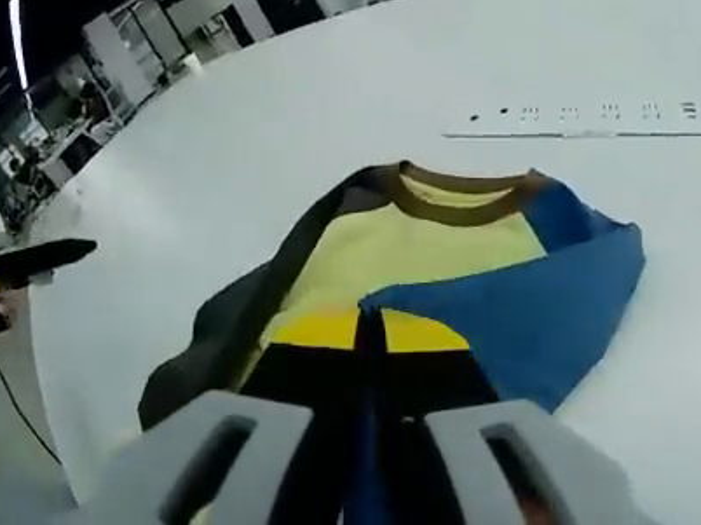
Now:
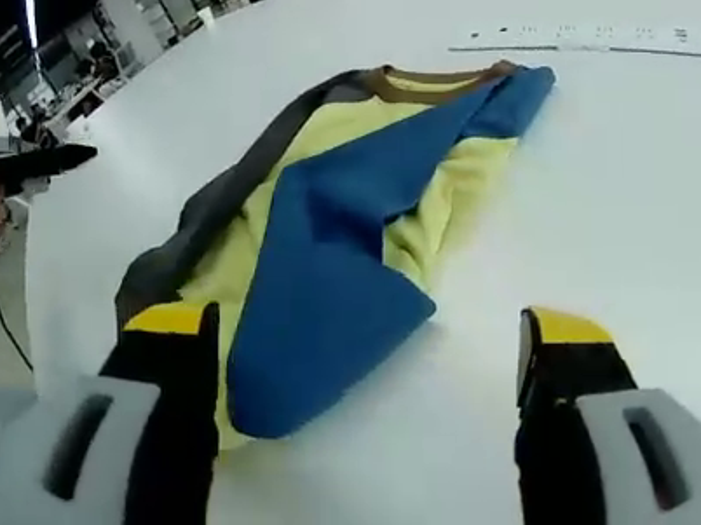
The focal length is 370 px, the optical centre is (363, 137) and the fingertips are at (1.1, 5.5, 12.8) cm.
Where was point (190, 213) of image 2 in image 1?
[207, 326]
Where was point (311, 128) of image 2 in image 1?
[327, 243]
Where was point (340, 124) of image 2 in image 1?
[358, 239]
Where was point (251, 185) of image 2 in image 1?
[270, 312]
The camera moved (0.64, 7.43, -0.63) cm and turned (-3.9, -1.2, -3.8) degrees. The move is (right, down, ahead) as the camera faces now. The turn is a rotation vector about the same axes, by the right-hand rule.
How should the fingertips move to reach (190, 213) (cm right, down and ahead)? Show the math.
Same point in image 1: (207, 326)
Lens distortion: too large to triangulate
Estimated depth ≈ 30.5 cm
Right of the camera ≈ -15.6 cm
Down from the camera ≈ 6.9 cm
Offset = (right, down, depth) − fingertips = (-15.6, 6.9, 30.5) − (1.1, 5.5, 12.8) = (-16.7, 1.4, 17.7) cm
Between the fingers? no
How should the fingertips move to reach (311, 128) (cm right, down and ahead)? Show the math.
Same point in image 1: (327, 243)
Lens distortion: small
Without the rotation = (327, 243) rotated by (3.9, 1.2, 3.8) degrees = (329, 214)
Disparity in y = 214 − 128 = 86 px
Pixels from centre = 214 − 137 = 77 px
Depth = (focal length × move down − pixels from centre × move ahead) / disparity = (370 × 7.43 − 77 × (-0.63)) / 86 = (2749.1 − (-48.51)) / 86 = 2797.61 / 86 = 32.5 cm
Right of the camera = (x − centre x) × depth / focal length = (311 − 363) × 32.5 / 370 = -4.6 cm
Down from the camera = (y − centre y) × depth / focal length = (128 − 137) × 32.5 / 370 = -0.8 cm
Offset = (right, down, depth) − fingertips = (-4.6, -0.8, 32.5) − (1.1, 5.5, 12.8) = (-5.7, -6.3, 19.7) cm
Between the fingers? no
